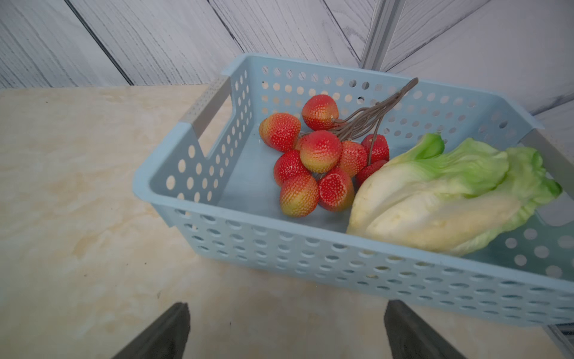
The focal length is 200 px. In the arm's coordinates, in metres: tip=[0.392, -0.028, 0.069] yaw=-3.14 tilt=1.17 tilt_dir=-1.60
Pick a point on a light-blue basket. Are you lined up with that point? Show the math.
Light-blue basket: at (310, 258)
Going straight down, the gripper lands at: (279, 327)
Error right in the picture ~ 0.015 m
Error up in the picture ~ 0.026 m
Picture right, in the arm's axes = (cos(yaw), sin(yaw)) = (cos(-3.14), sin(-3.14)) = (-1.000, -0.002)
Picture up, in the arm's axes = (-sin(yaw), cos(yaw)) = (0.002, -1.000)
Move = error right * picture right + error up * picture up = 0.015 * (-1.000, -0.002) + 0.026 * (0.002, -1.000) = (-0.015, -0.026) m
Target = tip + move = (0.392, -0.028) + (-0.015, -0.026) = (0.377, -0.054) m
Distance to move = sqrt((-0.015)**2 + (-0.026)**2) = 0.030 m
Lined up (within 0.02 m)? 0.030 >= 0.02, so no
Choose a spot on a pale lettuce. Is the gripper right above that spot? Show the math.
Pale lettuce: at (441, 199)
Going straight down, the gripper lands at: (279, 327)
Error right in the picture ~ 0.105 m
Error up in the picture ~ 0.063 m
Picture right, in the arm's axes = (cos(yaw), sin(yaw)) = (cos(-3.14), sin(-3.14)) = (-1.000, -0.002)
Picture up, in the arm's axes = (-sin(yaw), cos(yaw)) = (0.002, -1.000)
Move = error right * picture right + error up * picture up = 0.105 * (-1.000, -0.002) + 0.063 * (0.002, -1.000) = (-0.105, -0.063) m
Target = tip + move = (0.392, -0.028) + (-0.105, -0.063) = (0.287, -0.091) m
Distance to move = sqrt((-0.105)**2 + (-0.063)**2) = 0.122 m
Lined up (within 0.02 m)? 0.122 >= 0.02, so no
